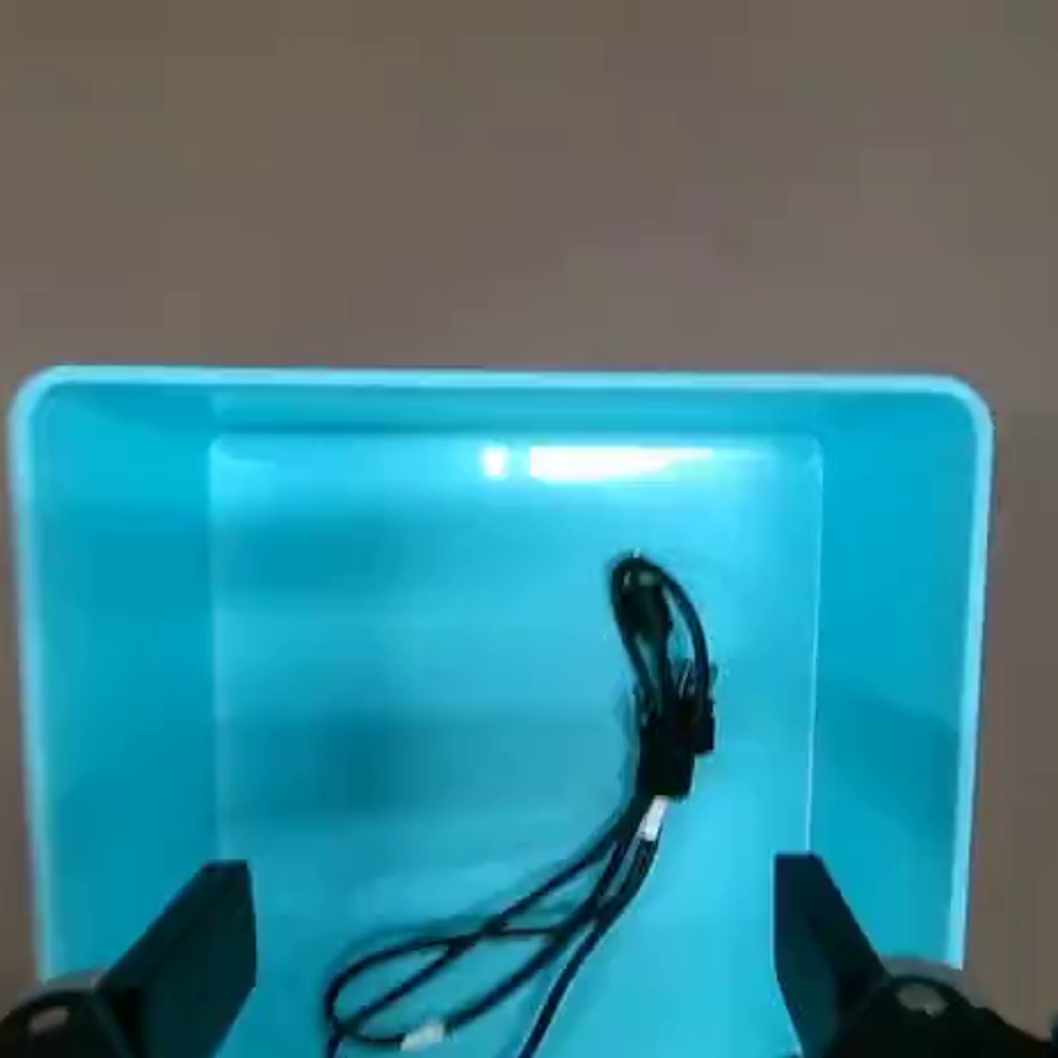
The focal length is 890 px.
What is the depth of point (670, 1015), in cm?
34.0
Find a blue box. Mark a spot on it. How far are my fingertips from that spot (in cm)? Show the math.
Where the fingertips would meet: at (521, 862), depth: about 15.6 cm
Blue box: at (325, 652), depth: about 32.0 cm
Forward = object depth - fingertip depth = 32.0 - 15.6 = 16.4 cm
Right of the fingertips: about -8.0 cm
Down from the fingertips: about -1.8 cm
Total distance = sqrt(forward^2 + right^2 + down^2) = sqrt(16.4^2 + (-8.0)^2 + (-1.8)^2) = 18.3 cm
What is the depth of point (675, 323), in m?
0.31
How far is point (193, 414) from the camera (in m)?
0.27
